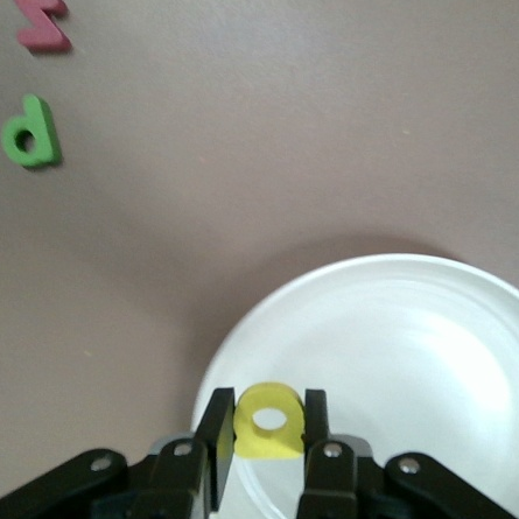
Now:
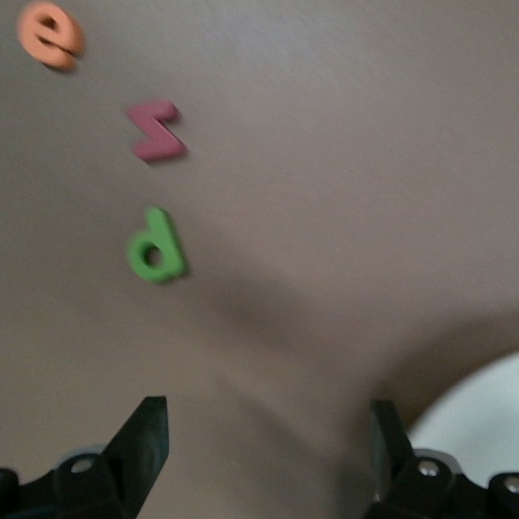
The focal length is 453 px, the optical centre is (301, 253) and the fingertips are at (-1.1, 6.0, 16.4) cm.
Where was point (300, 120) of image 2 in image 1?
[180, 34]
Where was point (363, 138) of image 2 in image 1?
[235, 59]
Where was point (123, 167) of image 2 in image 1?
[5, 51]
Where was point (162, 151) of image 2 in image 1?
[46, 42]
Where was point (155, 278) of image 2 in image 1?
[26, 162]
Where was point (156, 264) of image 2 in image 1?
[29, 150]
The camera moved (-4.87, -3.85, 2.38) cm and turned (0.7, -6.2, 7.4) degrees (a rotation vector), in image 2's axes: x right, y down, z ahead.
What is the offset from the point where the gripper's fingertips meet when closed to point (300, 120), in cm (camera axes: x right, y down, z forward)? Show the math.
Same point in image 1: (180, 34)
Lens distortion: small
Corrected for the turn = (180, 34) rotated by (-0.7, 6.2, -7.4) degrees = (206, 60)
Disparity in x = 206 − 300 = -94 px
Pixels from centre = 206 − 301 = -95 px
Depth = (focal length × move right − pixels from centre × move ahead) ÷ disparity = (453 × (-4.87) − (-95) × 2.38) ÷ (-94) = (-2206.11 − (-226.1)) ÷ (-94) = -1980.01 ÷ (-94) = 21.1 cm
Right of the camera = (x − centre x) × depth ÷ focal length = (300 − 301) × 21.1 ÷ 453 = 0.0 cm
Down from the camera = (y − centre y) × depth ÷ focal length = (120 − 253) × 21.1 ÷ 453 = -6.2 cm
Offset = (right, down, depth) − fingertips = (0.0, -6.2, 21.1) − (-1.1, 6.0, 16.4) = (1.1, -12.2, 4.7) cm
Between the fingers? no
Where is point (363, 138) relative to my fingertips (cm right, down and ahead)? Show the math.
Same point in image 1: (235, 59)
Lens distortion: small
Corrected for the turn = (235, 59) rotated by (-0.7, 6.2, -7.4) degrees = (261, 75)
Disparity in x = 261 − 363 = -102 px
Pixels from centre = 261 − 301 = -40 px
Depth = (focal length × move right − pixels from centre × move ahead) ÷ disparity = (453 × (-4.87) − (-40) × 2.38) ÷ (-102) = (-2206.11 − (-95.2)) ÷ (-102) = -2110.91 ÷ (-102) = 20.7 cm
Right of the camera = (x − centre x) × depth ÷ focal length = (363 − 301) × 20.7 ÷ 453 = 2.8 cm
Down from the camera = (y − centre y) × depth ÷ focal length = (138 − 253) × 20.7 ÷ 453 = -5.3 cm
Offset = (right, down, depth) − fingertips = (2.8, -5.3, 20.7) − (-1.1, 6.0, 16.4) = (3.9, -11.3, 4.3) cm
Between the fingers? no
